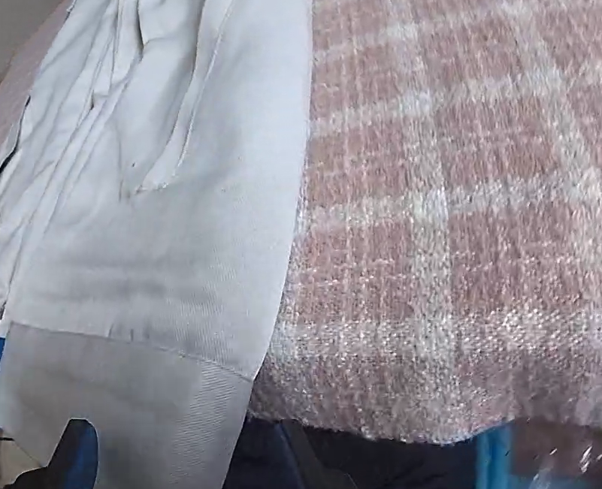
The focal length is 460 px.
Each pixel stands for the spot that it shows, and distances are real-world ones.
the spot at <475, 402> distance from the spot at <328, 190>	7.5 cm
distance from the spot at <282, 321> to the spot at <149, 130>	10.8 cm
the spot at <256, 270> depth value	13.1 cm
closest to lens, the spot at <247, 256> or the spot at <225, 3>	The spot at <247, 256>
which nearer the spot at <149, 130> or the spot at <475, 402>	The spot at <475, 402>
